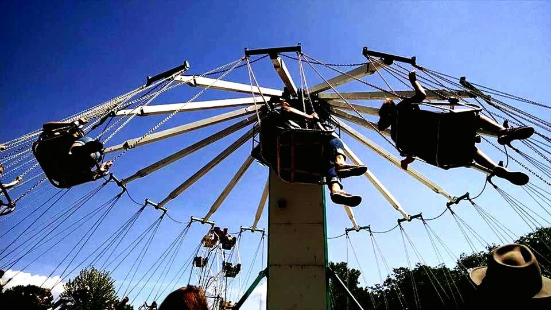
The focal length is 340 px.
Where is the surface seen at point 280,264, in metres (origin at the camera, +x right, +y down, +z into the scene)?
(0.14, 2.91, 8.89)

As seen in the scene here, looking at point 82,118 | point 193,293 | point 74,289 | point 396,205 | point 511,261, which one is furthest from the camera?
point 74,289

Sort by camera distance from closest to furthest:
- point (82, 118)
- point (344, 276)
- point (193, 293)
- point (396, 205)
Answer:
point (193, 293)
point (82, 118)
point (396, 205)
point (344, 276)

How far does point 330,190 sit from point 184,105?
480 centimetres

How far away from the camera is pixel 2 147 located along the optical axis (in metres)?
6.41

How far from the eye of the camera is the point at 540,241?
35.3 meters

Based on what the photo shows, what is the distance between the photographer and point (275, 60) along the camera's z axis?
9.76 m

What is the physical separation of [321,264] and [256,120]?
5005 mm

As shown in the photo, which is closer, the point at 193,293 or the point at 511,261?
the point at 193,293

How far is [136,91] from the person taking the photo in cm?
859

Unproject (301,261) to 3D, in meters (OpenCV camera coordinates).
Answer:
(0.67, 2.81, 8.86)

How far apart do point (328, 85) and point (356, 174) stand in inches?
185

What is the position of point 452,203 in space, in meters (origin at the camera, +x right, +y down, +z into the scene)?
(6.07, 1.66, 11.52)

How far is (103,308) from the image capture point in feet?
111

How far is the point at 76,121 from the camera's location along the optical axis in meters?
6.53

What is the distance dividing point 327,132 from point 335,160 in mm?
626

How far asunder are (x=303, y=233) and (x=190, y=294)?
7.23 metres

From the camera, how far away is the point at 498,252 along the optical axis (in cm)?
300

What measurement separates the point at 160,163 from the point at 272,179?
411cm

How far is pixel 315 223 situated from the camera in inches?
366

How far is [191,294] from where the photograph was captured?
218 centimetres

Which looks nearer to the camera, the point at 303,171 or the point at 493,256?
the point at 493,256

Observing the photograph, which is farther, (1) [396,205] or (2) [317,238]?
(1) [396,205]
